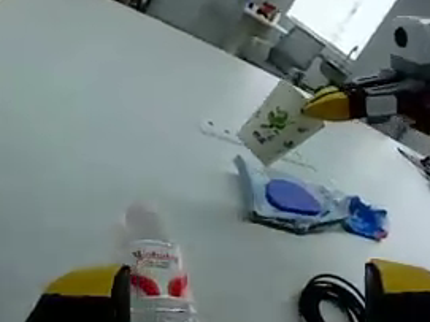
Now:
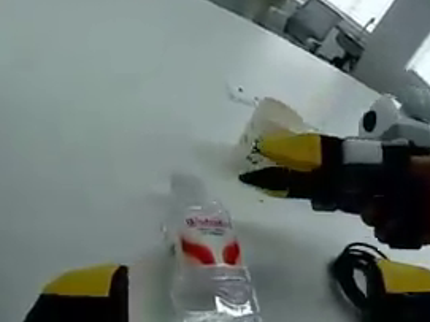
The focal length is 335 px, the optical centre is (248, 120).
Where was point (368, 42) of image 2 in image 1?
[352, 69]
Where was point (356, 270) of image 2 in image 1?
[323, 302]
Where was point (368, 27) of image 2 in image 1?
[352, 55]
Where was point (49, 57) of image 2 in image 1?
[19, 91]
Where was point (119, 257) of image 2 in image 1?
hidden
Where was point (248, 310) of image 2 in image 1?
out of view
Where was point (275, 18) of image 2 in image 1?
[258, 49]
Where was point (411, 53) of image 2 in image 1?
hidden
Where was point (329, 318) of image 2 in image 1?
out of view
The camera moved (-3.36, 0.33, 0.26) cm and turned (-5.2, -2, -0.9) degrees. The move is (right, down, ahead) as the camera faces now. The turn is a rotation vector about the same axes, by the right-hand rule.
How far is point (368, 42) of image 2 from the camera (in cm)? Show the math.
In image 1: (352, 69)
Lens distortion: too large to triangulate
Depth ≈ 330.6 cm
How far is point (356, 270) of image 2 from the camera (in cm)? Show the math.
In image 1: (323, 302)
Lens distortion: too large to triangulate
Depth ≈ 37.6 cm
